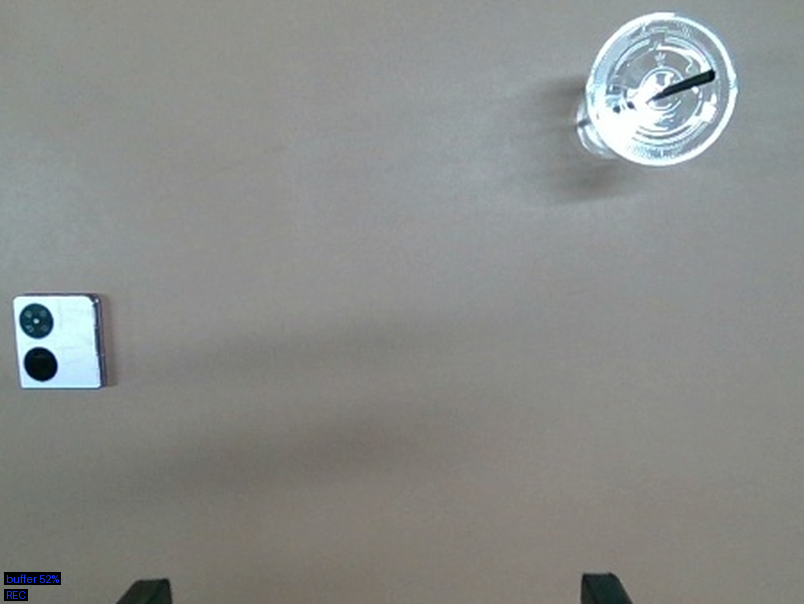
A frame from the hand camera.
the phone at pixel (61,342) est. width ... 8.1 cm
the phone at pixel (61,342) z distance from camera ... 62.3 cm
